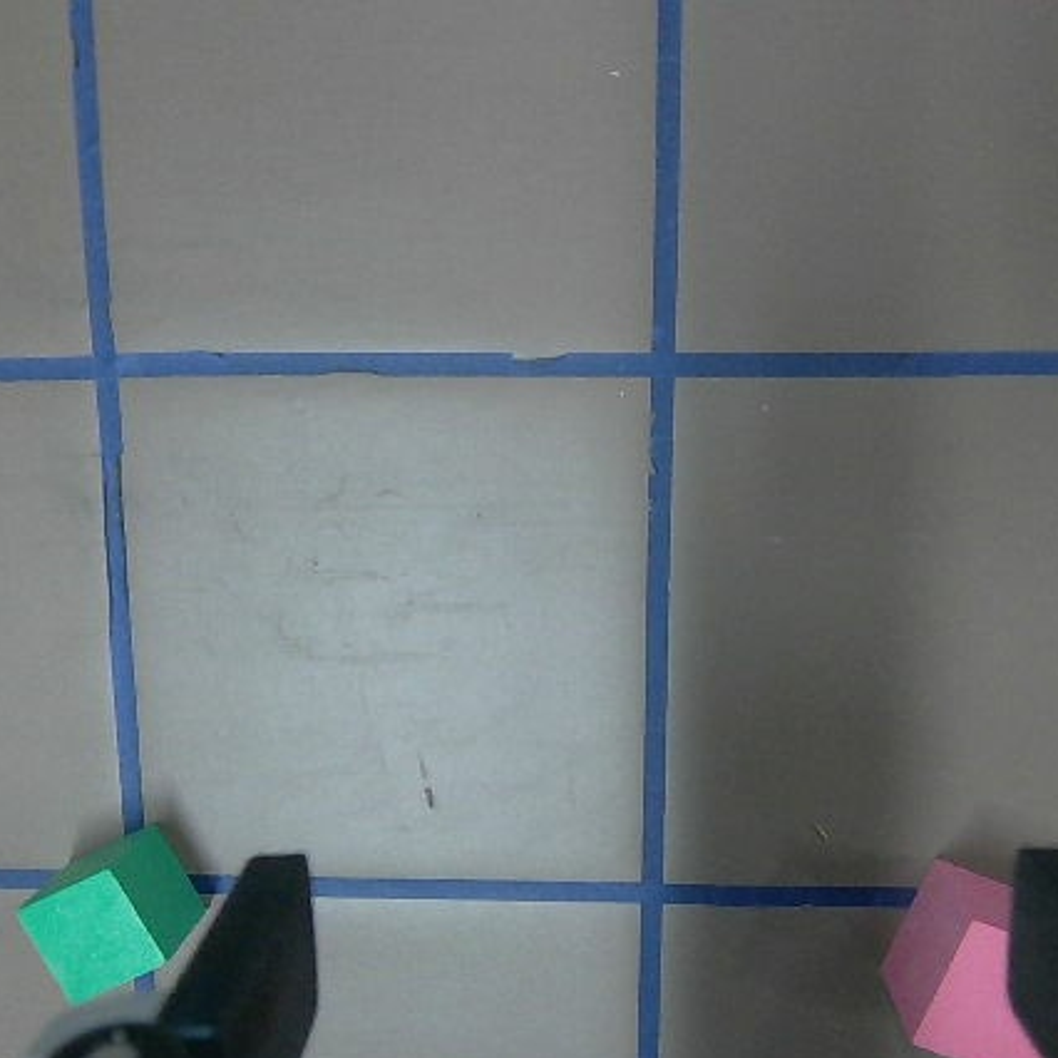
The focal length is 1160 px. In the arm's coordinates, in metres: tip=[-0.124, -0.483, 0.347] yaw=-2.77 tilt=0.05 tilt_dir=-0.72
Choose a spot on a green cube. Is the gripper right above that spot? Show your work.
Green cube: pixel (117, 912)
Going straight down, the gripper lands at: (641, 552)
Error right in the image ≈ -0.223 m
Error up in the image ≈ -0.148 m
Image right, in the arm's axes = (cos(yaw), sin(yaw)) = (cos(-2.77), sin(-2.77)) = (-0.932, -0.363)
Image up, in the arm's axes = (-sin(yaw), cos(yaw)) = (0.363, -0.932)
Move = error right × image right + error up × image up = -0.223 × (-0.932, -0.363) + (-0.148) × (0.363, -0.932) = (0.154, 0.219) m
Target = tip + move = (-0.124, -0.483) + (0.154, 0.219) = (0.030, -0.264) m
Distance to move = √(0.154² + 0.219²) = 0.268 m
Lined up (within 0.02 m)? 0.268 ≥ 0.02, so no
